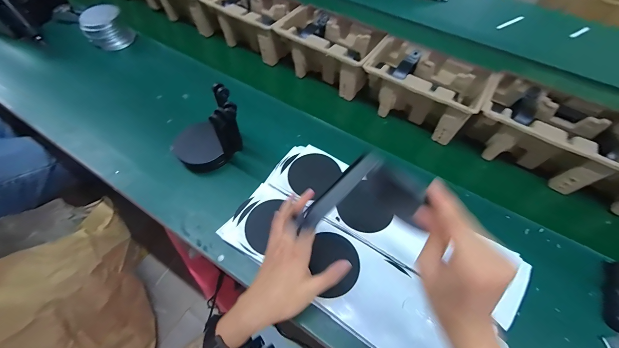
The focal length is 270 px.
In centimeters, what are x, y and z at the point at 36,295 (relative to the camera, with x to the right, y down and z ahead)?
(-62.2, 27.7, 61.6)

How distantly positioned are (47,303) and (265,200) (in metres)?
0.621

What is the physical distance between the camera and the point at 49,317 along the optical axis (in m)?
0.654

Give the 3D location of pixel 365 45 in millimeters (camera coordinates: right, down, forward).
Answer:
(124, -284, 601)

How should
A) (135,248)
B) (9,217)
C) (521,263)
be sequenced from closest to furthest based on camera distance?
(521,263)
(9,217)
(135,248)

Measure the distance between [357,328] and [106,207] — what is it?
0.786m

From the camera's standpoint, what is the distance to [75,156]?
0.530 m

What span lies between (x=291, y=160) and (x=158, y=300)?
2.962 ft

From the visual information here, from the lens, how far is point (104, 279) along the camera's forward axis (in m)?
0.736

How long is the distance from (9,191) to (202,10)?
0.664 metres

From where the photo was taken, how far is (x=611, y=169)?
0.428 m

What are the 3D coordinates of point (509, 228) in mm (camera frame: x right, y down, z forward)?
(342, 92, 463)

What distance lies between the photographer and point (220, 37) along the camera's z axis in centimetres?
74.6

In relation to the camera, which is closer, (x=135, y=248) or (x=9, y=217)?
(x=9, y=217)

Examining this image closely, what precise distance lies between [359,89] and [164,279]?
104.0 centimetres

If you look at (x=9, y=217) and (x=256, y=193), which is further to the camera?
(x=9, y=217)

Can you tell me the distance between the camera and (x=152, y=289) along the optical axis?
3.485 feet

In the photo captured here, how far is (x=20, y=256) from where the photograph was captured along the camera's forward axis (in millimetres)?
583

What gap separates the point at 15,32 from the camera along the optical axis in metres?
0.715

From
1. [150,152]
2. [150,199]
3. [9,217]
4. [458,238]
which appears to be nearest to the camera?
[458,238]

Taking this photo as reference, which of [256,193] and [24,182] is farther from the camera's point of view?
[24,182]

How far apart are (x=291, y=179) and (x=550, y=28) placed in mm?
953

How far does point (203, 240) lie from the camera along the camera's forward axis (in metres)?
0.441
